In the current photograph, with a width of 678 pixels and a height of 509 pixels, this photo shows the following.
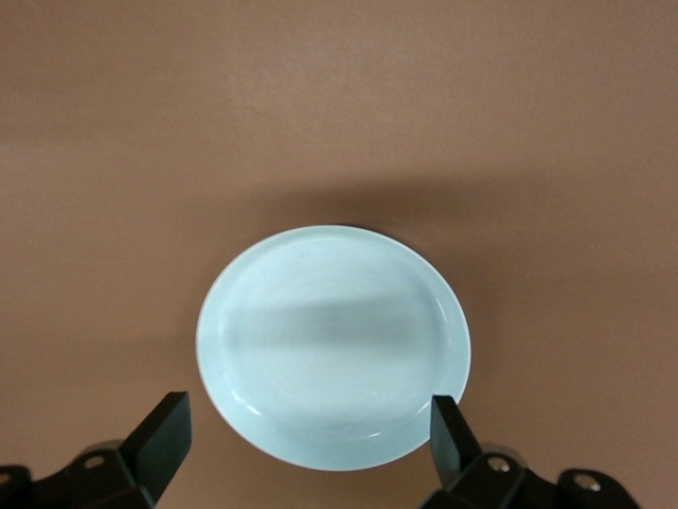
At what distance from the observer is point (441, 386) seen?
0.941 feet

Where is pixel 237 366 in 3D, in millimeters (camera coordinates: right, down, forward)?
(-76, 81, 299)

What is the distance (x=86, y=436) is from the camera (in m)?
0.331

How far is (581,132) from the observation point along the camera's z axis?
24.3 cm

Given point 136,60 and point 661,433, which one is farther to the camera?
point 661,433

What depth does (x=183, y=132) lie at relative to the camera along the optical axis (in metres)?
0.259

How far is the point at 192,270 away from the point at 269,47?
154mm

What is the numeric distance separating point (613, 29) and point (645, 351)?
206 millimetres

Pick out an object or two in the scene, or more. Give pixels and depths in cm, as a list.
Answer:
- pale blue plate (334, 344): 29.0 cm

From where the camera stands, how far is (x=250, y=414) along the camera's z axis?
1.008 feet

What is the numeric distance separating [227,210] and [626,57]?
0.255 meters

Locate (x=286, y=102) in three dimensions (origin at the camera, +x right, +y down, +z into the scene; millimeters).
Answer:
(-34, -94, 250)

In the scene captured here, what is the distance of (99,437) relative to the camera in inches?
13.01

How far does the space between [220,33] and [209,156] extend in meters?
0.073

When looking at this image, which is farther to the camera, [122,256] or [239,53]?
[122,256]

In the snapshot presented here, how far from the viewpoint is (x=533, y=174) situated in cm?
25.2

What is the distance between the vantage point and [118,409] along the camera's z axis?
32.2 cm

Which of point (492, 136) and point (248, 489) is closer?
point (492, 136)
